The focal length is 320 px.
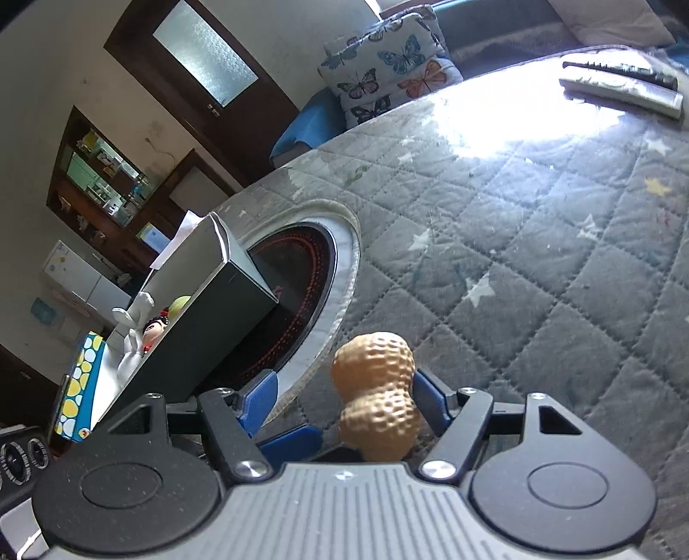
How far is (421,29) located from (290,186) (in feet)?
3.916

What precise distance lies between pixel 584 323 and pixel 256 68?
2110 mm

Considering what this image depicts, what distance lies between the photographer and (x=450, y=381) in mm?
161

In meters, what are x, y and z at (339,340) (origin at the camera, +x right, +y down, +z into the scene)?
(-0.003, 0.029, 0.227)

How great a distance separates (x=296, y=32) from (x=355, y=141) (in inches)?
61.29

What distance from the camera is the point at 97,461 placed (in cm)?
4.7

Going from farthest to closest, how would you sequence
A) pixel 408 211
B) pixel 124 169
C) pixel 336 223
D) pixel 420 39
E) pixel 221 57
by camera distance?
pixel 124 169 → pixel 221 57 → pixel 420 39 → pixel 336 223 → pixel 408 211

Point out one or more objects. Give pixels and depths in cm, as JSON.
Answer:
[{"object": "grey box", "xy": [206, 344], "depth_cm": 28.6}, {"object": "quilted grey table cover", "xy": [538, 267], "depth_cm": 16.5}, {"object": "peanut", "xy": [377, 395], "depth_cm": 12.1}]

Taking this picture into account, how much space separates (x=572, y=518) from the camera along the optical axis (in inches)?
1.41

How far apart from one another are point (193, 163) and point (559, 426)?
2.697 meters

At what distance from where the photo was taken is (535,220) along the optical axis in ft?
0.601

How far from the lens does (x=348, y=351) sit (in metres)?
0.134

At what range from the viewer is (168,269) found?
15.90 inches

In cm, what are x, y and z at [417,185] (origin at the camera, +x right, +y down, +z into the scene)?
(6.9, -10.6, 28.1)

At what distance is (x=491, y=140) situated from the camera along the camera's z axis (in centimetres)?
25.8

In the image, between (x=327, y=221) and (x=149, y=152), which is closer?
(x=327, y=221)

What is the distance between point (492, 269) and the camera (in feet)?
0.605

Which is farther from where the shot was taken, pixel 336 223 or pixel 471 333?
pixel 336 223
